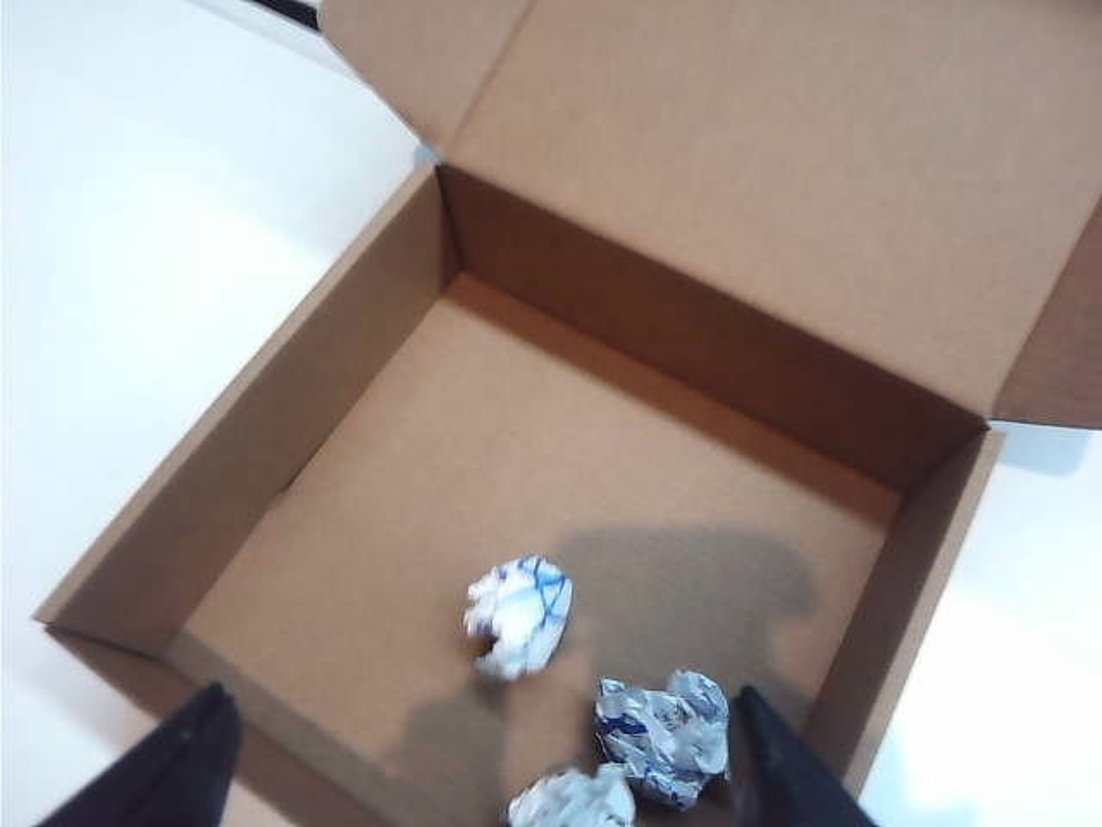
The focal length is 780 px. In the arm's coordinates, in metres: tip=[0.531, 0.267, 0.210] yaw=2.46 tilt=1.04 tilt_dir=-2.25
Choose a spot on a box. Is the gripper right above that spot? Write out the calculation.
Box: at (710, 300)
Spot straight below the gripper: (528, 782)
Offset right in the image ≈ 0.054 m
Offset up in the image ≈ 0.140 m
Image right, in the arm's axes = (cos(yaw), sin(yaw)) = (cos(2.46), sin(2.46)) = (-0.777, 0.630)
Image up, in the arm's axes = (-sin(yaw), cos(yaw)) = (-0.630, -0.777)
Move = offset right · image right + offset up · image up = 0.054 · (-0.777, 0.630) + 0.140 · (-0.630, -0.777) = (-0.130, -0.075) m
Goal = tip + move = (0.531, 0.267) + (-0.130, -0.075) = (0.401, 0.192) m
Length of the move = √((-0.130)² + (-0.075)²) = 0.150 m
Lined up (within 0.02 m)? 0.150 ≥ 0.02, so no
